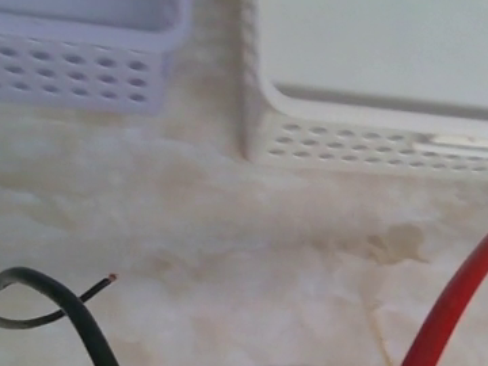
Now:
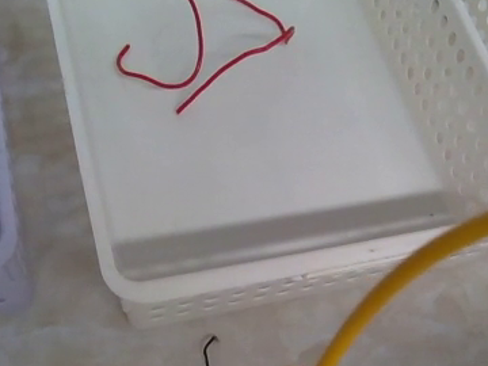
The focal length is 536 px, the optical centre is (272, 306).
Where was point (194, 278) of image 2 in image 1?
[339, 109]
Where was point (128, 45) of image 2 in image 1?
out of view
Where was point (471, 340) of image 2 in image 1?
out of view
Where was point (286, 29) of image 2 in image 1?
out of view
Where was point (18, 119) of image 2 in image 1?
out of view
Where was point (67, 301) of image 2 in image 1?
[191, 121]
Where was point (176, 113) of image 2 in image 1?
out of view
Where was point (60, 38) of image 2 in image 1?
out of view
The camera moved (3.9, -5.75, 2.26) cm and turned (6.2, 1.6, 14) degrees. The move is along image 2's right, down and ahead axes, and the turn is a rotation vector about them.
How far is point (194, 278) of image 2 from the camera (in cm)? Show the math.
Same point in image 1: (339, 109)
Lens distortion: small
Corrected for the turn = (339, 109) rotated by (-6.2, -1.6, -14) degrees = (281, 164)
Parallax in y = 164 − 278 = -114 px
Pixels from centre = 164 − 306 = -142 px
Depth = (focal length × move down − pixels from centre × move ahead) / parallax = (536 × (-5.75) − (-142) × 2.26) / (-114) = (-3082 − (-320.92)) / (-114) = -2761.08 / (-114) = 24.2 cm
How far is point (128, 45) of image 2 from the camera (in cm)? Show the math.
Same point in image 1: out of view, so can't triangulate
Depth ≈ 37.5 cm
